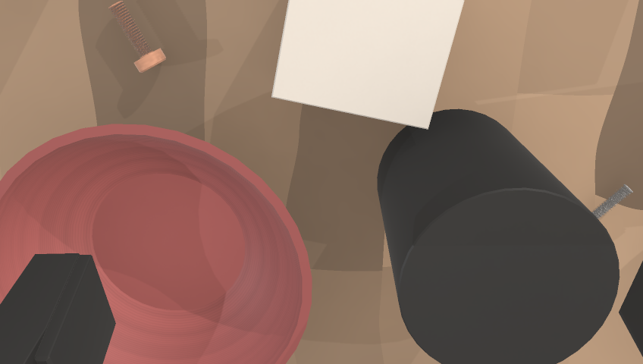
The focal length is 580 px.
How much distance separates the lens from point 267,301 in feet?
0.661

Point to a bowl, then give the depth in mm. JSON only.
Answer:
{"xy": [164, 243], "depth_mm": 206}

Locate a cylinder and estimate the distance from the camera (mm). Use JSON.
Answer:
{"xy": [490, 246], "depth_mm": 129}

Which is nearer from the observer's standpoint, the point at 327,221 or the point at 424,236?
the point at 424,236

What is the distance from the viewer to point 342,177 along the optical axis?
19.9 cm

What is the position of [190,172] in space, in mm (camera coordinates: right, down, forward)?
(-44, -3, 193)

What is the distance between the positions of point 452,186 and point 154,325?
0.133 metres

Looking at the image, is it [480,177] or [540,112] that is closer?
[480,177]

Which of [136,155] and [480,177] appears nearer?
[480,177]

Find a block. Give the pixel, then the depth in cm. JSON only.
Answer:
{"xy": [367, 56], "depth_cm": 16.0}

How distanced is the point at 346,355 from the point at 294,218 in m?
0.062

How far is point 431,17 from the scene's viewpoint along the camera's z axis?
156 millimetres

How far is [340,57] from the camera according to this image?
0.160 metres

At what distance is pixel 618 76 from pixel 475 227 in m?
0.095

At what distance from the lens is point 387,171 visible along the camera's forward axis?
180 millimetres

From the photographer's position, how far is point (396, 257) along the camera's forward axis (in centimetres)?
14.0

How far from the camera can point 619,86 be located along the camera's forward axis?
0.611 ft

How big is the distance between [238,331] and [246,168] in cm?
7.2

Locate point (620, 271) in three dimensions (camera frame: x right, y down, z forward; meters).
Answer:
(0.109, 0.032, 0.210)

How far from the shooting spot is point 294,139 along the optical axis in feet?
0.639

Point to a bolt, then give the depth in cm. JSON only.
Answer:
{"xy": [136, 39], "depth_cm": 17.8}
